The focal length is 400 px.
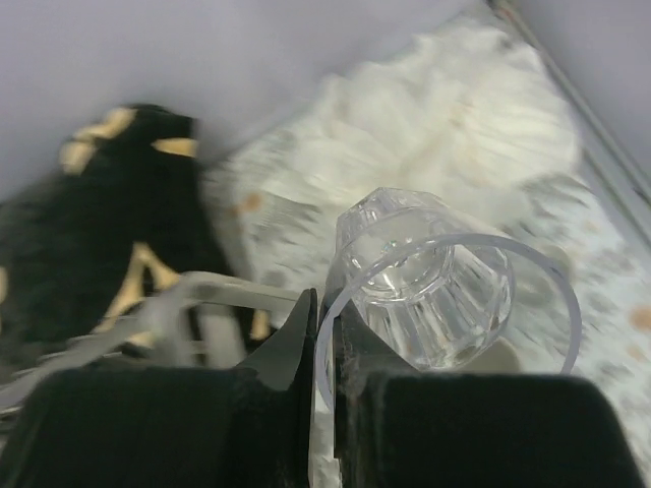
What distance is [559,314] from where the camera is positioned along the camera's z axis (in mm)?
472

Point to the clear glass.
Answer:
(421,284)

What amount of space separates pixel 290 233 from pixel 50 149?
420 mm

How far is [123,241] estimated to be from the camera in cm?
53.0

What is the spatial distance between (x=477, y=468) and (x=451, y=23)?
0.78 metres

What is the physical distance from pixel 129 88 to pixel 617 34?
649mm

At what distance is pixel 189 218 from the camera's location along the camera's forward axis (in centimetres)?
59.1

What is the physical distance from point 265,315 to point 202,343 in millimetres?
386

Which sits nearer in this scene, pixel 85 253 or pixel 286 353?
pixel 286 353

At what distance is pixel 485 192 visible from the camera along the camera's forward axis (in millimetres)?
524

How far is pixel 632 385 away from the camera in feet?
1.46

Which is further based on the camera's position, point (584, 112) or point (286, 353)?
point (584, 112)

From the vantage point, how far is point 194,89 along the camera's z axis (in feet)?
2.12

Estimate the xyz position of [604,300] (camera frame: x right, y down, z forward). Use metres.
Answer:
(0.331, 0.062, 0.473)

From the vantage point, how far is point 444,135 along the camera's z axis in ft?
1.78

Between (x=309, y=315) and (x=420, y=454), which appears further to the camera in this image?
(x=309, y=315)

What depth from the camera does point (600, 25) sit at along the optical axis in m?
0.46

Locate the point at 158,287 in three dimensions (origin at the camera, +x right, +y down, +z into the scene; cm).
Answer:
(-23.3, 5.3, 54.0)
